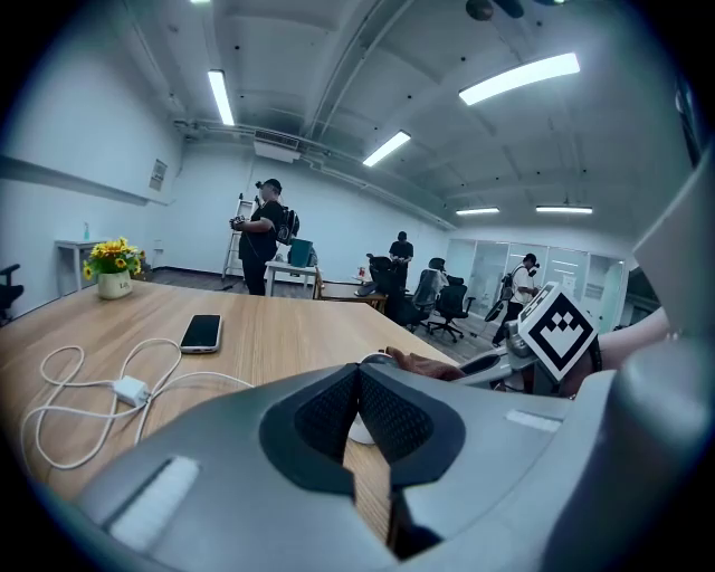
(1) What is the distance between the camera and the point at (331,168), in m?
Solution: 3.40 m
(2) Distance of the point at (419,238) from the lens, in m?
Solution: 5.29 m
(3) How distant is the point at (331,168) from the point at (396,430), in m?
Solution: 4.33 m
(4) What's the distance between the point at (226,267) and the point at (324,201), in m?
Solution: 2.72 m
